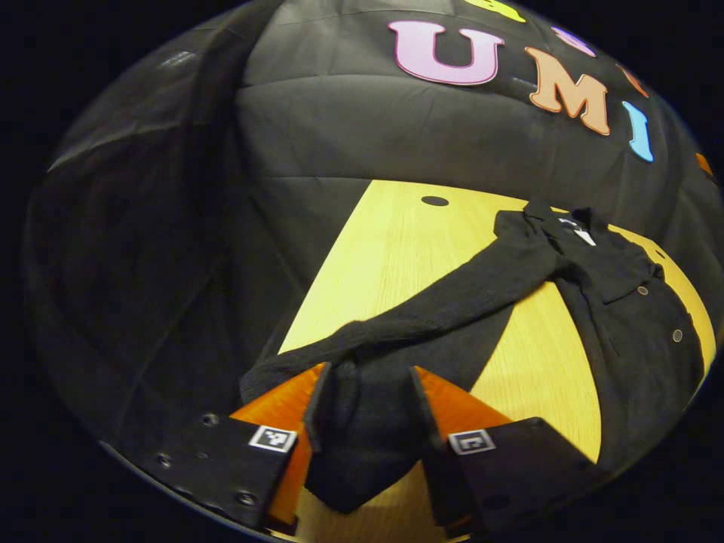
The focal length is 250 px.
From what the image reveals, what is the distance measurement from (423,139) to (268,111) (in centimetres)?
41.7

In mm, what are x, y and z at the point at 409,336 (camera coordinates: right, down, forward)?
(35, 55, 169)

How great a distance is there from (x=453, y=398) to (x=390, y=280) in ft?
0.53

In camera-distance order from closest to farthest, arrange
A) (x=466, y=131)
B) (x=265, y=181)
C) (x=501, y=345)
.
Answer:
(x=501, y=345) → (x=466, y=131) → (x=265, y=181)

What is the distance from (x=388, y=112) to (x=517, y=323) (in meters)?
0.57

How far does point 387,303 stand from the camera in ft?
0.71

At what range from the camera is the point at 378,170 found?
0.55 meters

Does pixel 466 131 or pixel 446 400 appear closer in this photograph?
pixel 446 400

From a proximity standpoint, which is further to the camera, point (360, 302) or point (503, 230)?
point (503, 230)

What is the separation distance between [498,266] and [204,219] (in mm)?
542

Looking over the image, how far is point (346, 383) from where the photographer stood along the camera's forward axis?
0.458 ft

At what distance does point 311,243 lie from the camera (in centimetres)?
69.5

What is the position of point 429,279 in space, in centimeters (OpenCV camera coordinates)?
(7.1, 0.9, 24.3)

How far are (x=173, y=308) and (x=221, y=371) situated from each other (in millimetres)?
226

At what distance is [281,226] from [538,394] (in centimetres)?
71.1

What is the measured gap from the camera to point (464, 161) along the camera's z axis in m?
0.50

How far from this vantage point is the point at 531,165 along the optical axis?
466 millimetres

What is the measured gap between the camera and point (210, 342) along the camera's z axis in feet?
1.42

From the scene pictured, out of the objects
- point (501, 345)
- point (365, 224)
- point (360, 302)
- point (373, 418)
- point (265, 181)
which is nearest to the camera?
point (373, 418)

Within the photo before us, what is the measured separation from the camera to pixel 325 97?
17.37 inches

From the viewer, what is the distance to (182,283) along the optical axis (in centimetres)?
36.2

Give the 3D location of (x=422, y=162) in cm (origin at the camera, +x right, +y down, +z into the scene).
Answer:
(14.7, -30.8, 52.3)

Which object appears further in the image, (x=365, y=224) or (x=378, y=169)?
(x=378, y=169)
